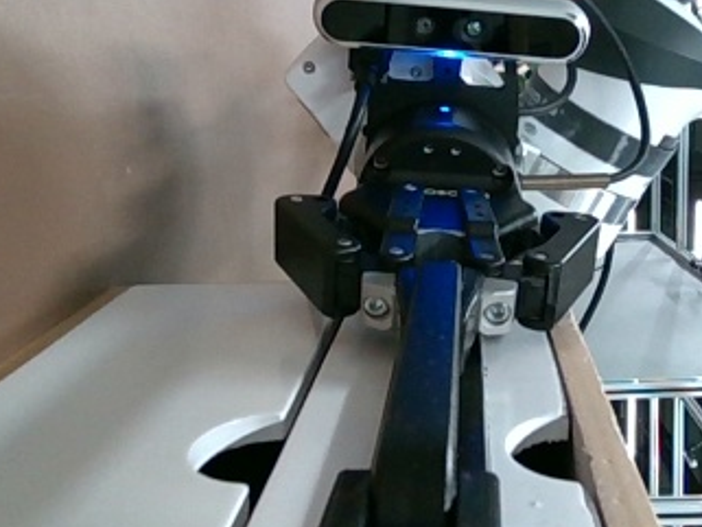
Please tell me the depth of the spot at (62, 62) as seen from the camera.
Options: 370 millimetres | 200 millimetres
370 millimetres

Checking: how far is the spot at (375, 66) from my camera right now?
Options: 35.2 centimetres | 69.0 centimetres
35.2 centimetres

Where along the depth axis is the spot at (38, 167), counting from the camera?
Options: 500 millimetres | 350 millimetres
350 millimetres

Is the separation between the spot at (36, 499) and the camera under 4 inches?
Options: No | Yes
No

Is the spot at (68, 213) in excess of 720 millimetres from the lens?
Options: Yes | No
No

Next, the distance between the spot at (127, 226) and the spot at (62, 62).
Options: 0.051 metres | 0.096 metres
0.096 metres

